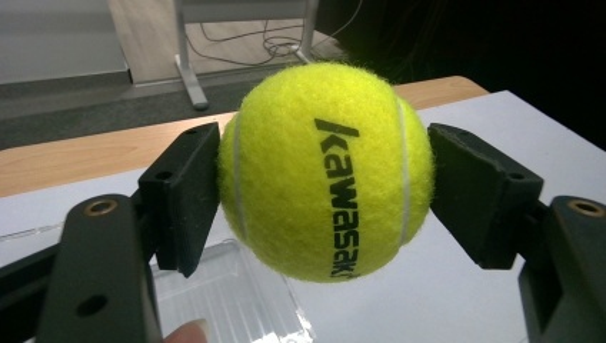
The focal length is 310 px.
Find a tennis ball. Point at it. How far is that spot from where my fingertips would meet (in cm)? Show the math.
Where the fingertips would meet: at (316, 158), depth: about 10.8 cm
Tennis ball: at (326, 160), depth: about 6.2 cm
Forward = object depth - fingertip depth = 6.2 - 10.8 = -4.6 cm
Right of the fingertips: about 0.0 cm
Down from the fingertips: about 0.2 cm
Distance = sqrt(forward^2 + right^2 + down^2) = sqrt((-4.6)^2 + 0.0^2 + 0.2^2) = 4.6 cm
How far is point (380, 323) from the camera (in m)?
0.247
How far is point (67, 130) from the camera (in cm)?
131.4
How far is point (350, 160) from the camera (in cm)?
6.3
